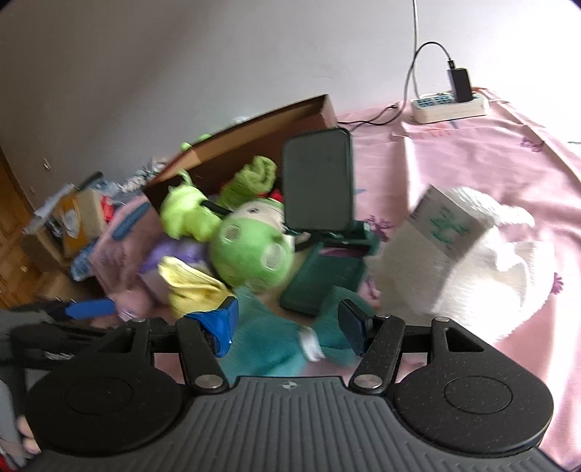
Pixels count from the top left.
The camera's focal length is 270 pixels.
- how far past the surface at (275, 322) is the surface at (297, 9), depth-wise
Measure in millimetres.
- Estimated 354mm.
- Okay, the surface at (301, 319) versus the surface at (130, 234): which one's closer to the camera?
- The surface at (301, 319) is nearer the lens.
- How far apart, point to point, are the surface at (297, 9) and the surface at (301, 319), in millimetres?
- They're about 739mm apart.
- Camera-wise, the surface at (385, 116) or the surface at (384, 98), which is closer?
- The surface at (385, 116) is closer to the camera.
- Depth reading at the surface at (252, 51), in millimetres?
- 635mm, roughly.
